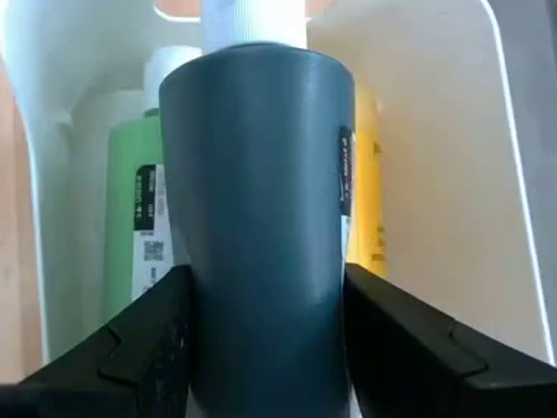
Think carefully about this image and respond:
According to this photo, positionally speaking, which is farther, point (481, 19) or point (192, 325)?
point (481, 19)

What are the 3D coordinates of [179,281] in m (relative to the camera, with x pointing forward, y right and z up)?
(0.092, -0.020, -0.015)

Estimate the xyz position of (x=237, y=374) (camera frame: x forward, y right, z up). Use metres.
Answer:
(0.088, -0.008, -0.032)

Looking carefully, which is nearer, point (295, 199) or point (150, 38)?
point (295, 199)

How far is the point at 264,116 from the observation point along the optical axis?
9.0 cm

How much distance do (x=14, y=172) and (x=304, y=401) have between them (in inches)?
5.85

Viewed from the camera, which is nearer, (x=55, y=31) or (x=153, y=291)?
(x=153, y=291)

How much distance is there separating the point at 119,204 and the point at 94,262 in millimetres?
43

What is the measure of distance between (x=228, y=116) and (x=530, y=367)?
2.53 inches

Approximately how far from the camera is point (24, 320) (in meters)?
0.168

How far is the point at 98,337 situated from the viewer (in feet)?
0.223

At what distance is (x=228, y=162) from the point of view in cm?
9.1

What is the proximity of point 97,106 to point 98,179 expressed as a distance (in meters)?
0.030

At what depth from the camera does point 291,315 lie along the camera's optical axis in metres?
0.088

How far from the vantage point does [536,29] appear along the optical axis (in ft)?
4.205

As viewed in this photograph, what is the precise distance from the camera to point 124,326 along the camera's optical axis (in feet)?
0.236

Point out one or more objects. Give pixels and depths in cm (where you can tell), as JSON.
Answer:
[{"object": "white bin", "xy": [488, 173]}, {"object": "green tube", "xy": [132, 216], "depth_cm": 14.2}, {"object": "dark blue tube", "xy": [260, 244], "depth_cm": 8.9}]

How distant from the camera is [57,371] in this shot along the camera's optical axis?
58 mm
